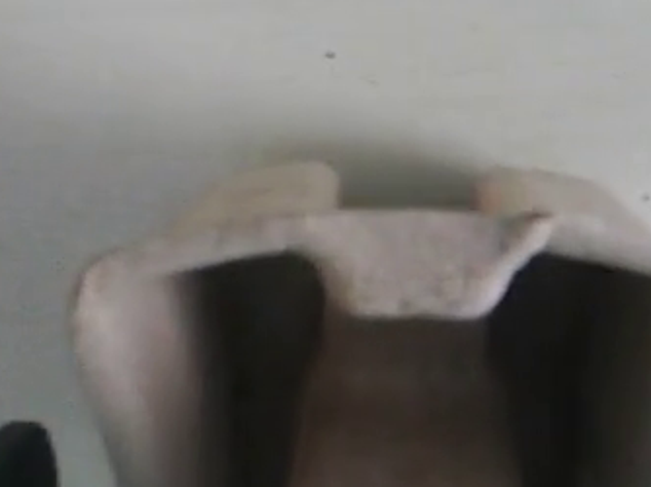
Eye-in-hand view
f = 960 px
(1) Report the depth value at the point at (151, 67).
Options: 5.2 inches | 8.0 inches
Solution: 5.2 inches
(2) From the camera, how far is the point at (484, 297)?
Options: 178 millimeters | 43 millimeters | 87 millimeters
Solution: 87 millimeters
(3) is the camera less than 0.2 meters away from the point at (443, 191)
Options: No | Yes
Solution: Yes
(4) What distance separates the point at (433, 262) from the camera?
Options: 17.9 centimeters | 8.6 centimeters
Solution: 8.6 centimeters
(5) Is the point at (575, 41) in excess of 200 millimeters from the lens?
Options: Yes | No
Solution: No
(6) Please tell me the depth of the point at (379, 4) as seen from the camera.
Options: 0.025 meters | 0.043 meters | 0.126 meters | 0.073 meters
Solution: 0.126 meters
